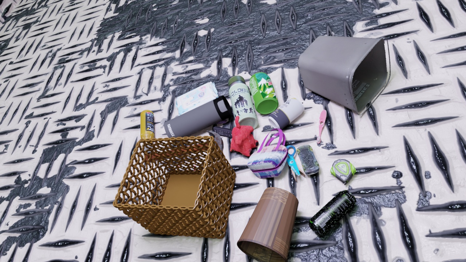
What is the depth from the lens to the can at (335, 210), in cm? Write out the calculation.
Edges: (313, 230), (352, 194)
Physical size parallel to the image plane ≈ 14.2 cm
Size in the image = √((352 − 313)² + (230 − 194)²) = 53 px
Focal length ≈ 330 px
Distance = focal length × physical size ÷ size in the image = 330 × 14.2 ÷ 53 = 88.4 cm
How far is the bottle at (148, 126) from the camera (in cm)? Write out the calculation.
Edges: (146, 110), (147, 139)
Physical size parallel to the image plane ≈ 11.3 cm
Size in the image = √((147 − 146)² + (139 − 110)²) = 29 px
Distance = focal length × physical size ÷ size in the image = 330 × 11.3 ÷ 29 = 128.6 cm
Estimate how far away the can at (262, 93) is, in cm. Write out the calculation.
Edges: (256, 73), (269, 114)
Physical size parallel to the image plane ≈ 15.4 cm
Size in the image = √((269 − 256)² + (114 − 73)²) = 43 px
Distance = focal length × physical size ÷ size in the image = 330 × 15.4 ÷ 43 = 118.2 cm
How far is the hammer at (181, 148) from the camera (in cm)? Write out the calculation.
Edges: (144, 149), (222, 141)
Physical size parallel to the image plane ≈ 28.1 cm
Size in the image = √((222 − 144)² + (149 − 141)²) = 78 px
Distance = focal length × physical size ÷ size in the image = 330 × 28.1 ÷ 78 = 118.9 cm
